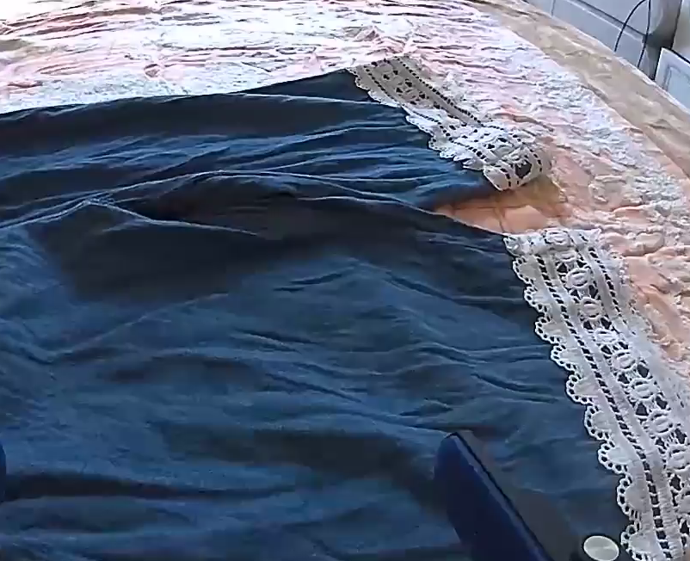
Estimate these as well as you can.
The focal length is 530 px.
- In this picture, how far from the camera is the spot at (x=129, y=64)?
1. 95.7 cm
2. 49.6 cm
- 2
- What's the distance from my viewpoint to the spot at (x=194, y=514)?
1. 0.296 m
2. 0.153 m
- 2
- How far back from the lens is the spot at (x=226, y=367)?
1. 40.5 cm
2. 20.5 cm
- 2
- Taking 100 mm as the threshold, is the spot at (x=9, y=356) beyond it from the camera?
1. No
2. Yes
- 2
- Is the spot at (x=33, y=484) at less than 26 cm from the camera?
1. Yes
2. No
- 1
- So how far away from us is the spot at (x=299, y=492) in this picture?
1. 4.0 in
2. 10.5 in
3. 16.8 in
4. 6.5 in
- 4
